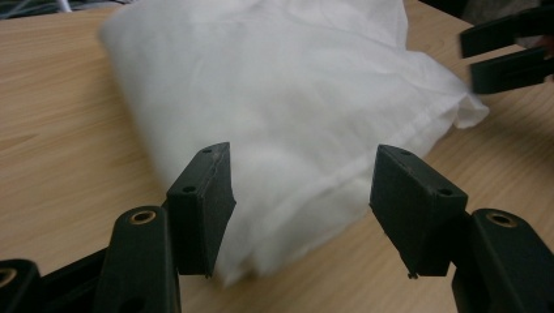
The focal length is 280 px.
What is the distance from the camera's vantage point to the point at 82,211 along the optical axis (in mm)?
163

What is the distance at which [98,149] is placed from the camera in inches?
7.69

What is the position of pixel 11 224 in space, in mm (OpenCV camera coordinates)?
(-145, 37, 154)

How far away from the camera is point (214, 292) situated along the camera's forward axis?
0.464ft

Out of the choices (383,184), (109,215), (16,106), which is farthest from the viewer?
(16,106)

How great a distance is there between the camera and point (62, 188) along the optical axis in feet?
0.564

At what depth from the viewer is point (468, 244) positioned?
65 millimetres

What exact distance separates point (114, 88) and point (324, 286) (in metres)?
0.228

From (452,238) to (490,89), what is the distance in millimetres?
206

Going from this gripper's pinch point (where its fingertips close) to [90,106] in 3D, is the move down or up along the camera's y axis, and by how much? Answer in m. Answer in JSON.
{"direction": "up", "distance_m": 0.048}

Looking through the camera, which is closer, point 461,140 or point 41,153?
point 41,153

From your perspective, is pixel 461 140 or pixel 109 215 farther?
pixel 461 140

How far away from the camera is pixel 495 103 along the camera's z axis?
0.947 feet

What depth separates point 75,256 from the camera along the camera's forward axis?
0.146 metres

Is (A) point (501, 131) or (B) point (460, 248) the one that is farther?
(A) point (501, 131)

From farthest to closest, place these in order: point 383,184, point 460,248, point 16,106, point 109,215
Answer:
point 16,106, point 109,215, point 383,184, point 460,248

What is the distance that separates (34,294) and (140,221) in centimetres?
2.1

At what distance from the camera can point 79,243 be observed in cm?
15.1

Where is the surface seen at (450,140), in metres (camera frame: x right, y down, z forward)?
(0.149, -0.014, 0.244)

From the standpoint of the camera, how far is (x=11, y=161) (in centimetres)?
18.2

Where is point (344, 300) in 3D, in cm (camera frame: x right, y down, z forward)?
(3.4, 7.4, 14.5)

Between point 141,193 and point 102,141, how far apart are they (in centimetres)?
5.8

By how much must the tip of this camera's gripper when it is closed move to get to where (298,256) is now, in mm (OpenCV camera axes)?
(2, 47, 42)

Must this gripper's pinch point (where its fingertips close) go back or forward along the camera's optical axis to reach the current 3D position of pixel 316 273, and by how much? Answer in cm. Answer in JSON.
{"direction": "forward", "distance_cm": 4.0}

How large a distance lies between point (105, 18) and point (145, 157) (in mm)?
231

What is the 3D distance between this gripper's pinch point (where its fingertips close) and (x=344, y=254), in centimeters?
7.5
